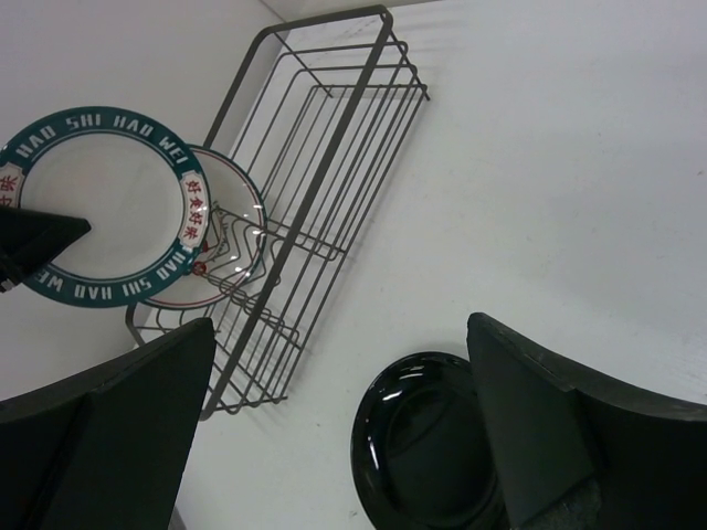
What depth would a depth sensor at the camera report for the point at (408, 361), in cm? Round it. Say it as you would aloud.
thirty-six centimetres
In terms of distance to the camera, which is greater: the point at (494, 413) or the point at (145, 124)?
the point at (145, 124)
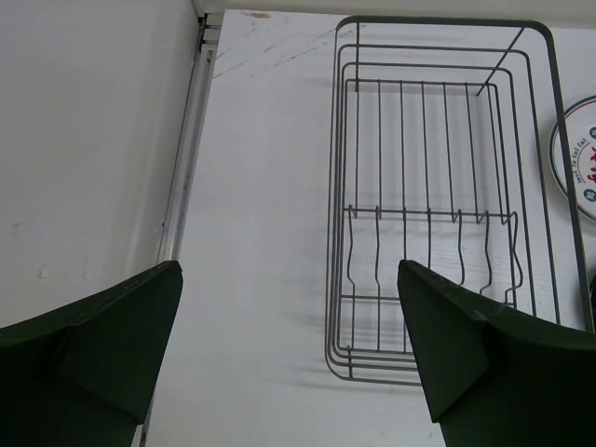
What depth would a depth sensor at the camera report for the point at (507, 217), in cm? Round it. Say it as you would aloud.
forty-seven centimetres
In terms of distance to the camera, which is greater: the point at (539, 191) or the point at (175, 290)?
the point at (539, 191)
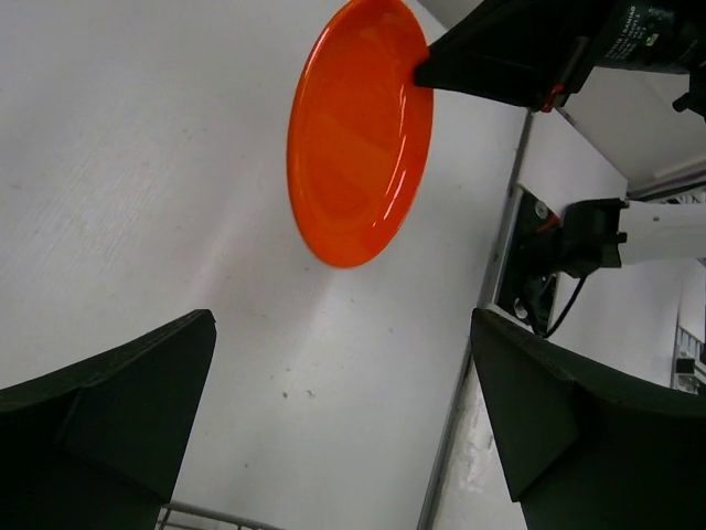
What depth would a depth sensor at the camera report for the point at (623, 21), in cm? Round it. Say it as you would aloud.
twenty-five centimetres
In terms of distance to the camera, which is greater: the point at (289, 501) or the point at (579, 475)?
the point at (289, 501)
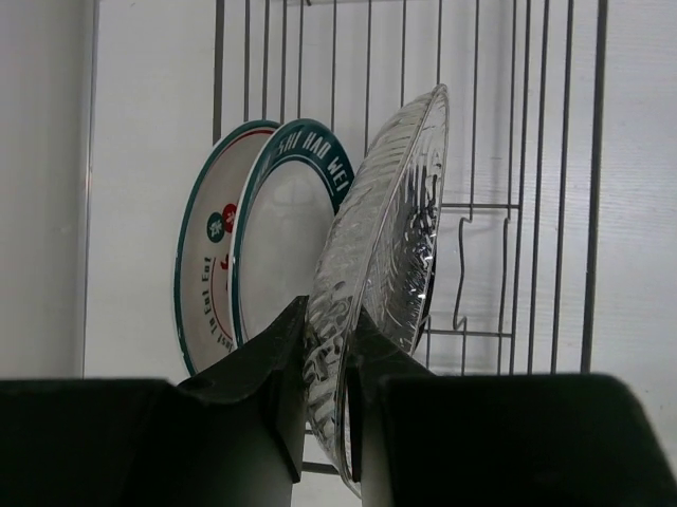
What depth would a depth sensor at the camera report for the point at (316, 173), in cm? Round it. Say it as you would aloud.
thirty centimetres
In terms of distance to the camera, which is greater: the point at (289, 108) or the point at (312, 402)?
the point at (289, 108)
